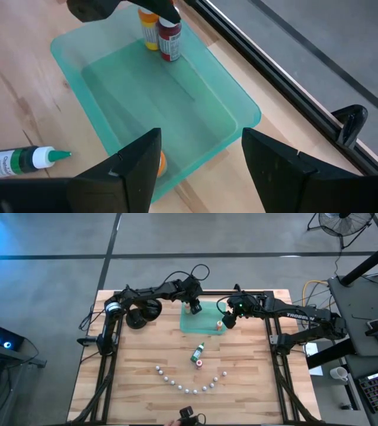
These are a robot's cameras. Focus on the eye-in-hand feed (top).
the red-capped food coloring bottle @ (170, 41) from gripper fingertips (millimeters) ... 214
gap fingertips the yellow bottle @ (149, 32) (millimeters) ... 243
